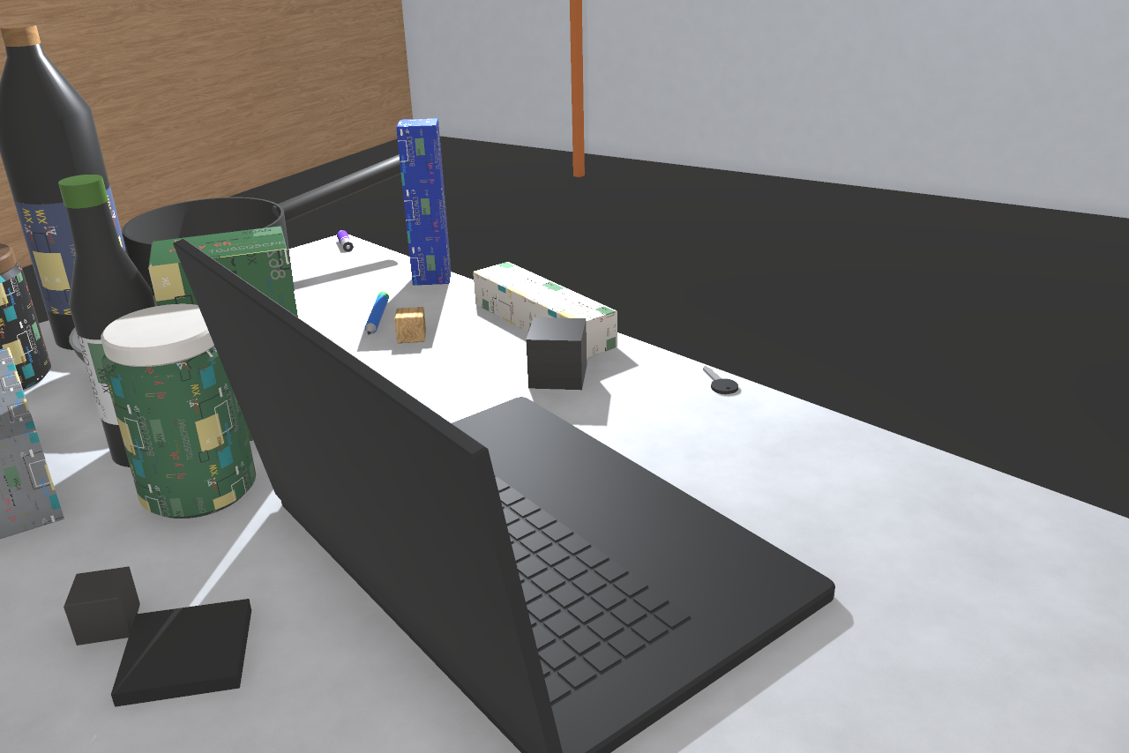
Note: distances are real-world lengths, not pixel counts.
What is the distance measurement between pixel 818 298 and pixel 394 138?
2779 mm

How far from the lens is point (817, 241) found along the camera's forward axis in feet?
11.311

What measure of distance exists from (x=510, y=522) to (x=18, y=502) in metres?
0.359

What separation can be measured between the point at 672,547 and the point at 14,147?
28.17 inches

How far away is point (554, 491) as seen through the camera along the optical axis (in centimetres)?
72.3

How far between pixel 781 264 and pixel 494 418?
2.588m

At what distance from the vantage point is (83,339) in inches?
29.25

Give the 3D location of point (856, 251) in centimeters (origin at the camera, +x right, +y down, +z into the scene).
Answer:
(101.0, -43.1, 334.1)

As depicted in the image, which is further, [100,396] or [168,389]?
[100,396]

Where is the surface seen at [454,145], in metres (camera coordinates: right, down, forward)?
(-0.549, -1.153, 4.834)

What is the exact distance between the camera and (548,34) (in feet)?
14.699

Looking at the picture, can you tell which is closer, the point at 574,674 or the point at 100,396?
the point at 574,674

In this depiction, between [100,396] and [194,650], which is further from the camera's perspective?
[100,396]

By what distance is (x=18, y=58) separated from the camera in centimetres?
89.1

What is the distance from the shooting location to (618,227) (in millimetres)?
3634

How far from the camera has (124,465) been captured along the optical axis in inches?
31.17

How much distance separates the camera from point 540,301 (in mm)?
977
